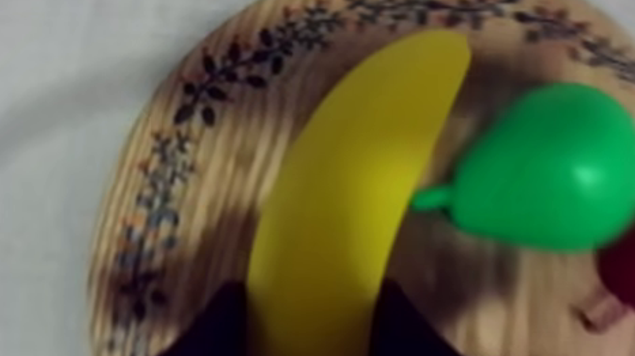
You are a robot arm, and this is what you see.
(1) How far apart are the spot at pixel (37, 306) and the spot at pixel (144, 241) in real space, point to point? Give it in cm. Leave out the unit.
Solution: 6.2
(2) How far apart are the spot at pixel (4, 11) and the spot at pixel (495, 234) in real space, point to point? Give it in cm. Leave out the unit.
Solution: 22.6
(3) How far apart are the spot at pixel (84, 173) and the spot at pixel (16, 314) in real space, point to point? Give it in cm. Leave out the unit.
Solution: 7.1
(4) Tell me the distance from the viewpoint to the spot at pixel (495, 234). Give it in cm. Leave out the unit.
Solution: 18.9
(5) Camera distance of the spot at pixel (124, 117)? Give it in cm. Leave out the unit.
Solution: 20.2
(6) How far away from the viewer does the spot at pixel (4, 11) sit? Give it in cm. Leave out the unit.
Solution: 19.7
